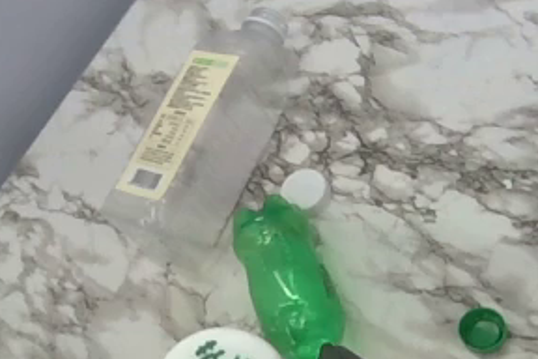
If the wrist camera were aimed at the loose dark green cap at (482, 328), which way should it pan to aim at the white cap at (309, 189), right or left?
left
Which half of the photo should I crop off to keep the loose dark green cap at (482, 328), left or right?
left
